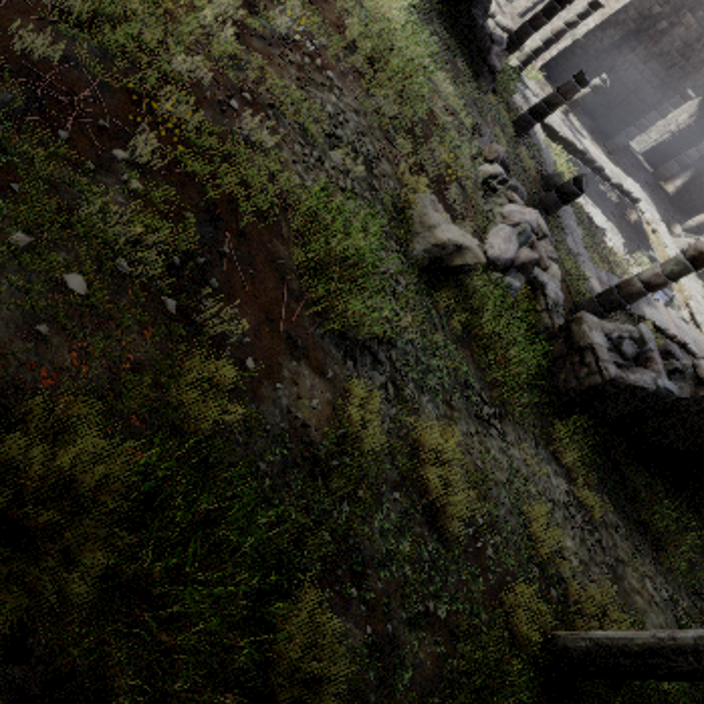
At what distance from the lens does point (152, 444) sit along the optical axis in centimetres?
417

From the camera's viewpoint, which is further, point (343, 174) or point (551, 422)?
point (551, 422)

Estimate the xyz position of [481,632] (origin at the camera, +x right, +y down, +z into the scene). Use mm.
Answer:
(1256, 2758, 7274)

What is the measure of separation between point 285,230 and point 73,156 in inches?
91.2

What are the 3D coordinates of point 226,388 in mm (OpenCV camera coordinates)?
(-936, 243, 4786)

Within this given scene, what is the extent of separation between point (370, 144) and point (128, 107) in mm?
4598

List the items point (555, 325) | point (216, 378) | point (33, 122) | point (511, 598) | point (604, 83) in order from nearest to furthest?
point (33, 122) < point (216, 378) < point (511, 598) < point (555, 325) < point (604, 83)

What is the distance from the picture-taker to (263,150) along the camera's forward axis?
622cm

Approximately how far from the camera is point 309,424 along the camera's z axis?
5666mm

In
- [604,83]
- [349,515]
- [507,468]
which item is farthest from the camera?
[604,83]

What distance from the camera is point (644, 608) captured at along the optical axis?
11476mm

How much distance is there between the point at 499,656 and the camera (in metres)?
6.92

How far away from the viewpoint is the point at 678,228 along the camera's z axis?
29.6 m

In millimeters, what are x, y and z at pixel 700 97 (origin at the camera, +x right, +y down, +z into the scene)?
(17012, -12616, 31807)

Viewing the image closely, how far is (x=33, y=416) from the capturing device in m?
3.44

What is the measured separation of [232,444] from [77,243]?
6.08 feet

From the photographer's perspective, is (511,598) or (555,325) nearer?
(511,598)

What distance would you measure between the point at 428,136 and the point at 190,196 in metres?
7.06

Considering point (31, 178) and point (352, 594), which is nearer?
point (31, 178)

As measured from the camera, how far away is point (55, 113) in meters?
4.29

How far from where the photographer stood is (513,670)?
7.23 meters

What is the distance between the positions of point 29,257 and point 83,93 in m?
1.62

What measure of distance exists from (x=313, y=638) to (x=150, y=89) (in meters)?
4.38
